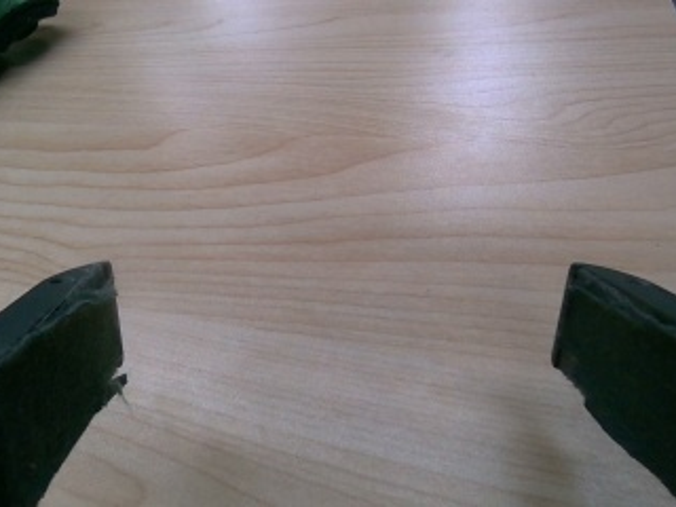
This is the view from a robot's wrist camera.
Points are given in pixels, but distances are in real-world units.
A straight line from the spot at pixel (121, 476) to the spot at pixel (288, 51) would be 0.19 m long.
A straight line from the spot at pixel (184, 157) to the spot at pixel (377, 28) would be 0.12 m long.
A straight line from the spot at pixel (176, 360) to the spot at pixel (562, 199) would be 0.13 m long.
